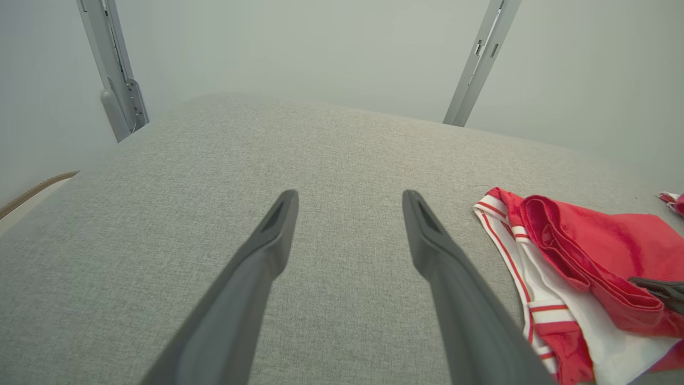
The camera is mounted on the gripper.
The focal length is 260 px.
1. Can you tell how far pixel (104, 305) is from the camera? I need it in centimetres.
The depth is 17.1 cm.
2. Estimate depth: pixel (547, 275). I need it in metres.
It's 0.219 m away.
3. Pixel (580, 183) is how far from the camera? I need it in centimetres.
38.1 cm.
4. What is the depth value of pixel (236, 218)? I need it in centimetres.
Roughly 23.9 cm from the viewpoint.
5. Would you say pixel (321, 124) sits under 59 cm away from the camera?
Yes.
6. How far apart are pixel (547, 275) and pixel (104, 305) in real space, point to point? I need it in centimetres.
Looks like 34.5 cm.
